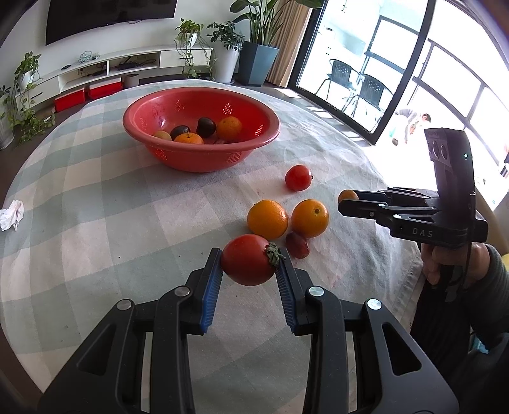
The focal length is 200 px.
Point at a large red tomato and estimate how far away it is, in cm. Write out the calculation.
Pixel: (248, 260)
Opposite edges: (222, 267), (267, 255)
Span in pixels = √((267 - 222)² + (267 - 255)²) = 47 px
True span ≈ 2.6 cm
Distance from the camera = focal length × true span / span in pixels = 200 × 2.6 / 47 = 11.1 cm
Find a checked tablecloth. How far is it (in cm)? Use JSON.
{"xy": [95, 197], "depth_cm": 16.5}
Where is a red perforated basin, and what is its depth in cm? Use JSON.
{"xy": [198, 160], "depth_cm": 18.8}
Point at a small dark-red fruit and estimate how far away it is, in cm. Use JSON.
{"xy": [297, 245], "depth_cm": 17.4}
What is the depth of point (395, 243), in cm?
22.0
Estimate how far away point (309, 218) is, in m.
0.176
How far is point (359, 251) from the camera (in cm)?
20.0
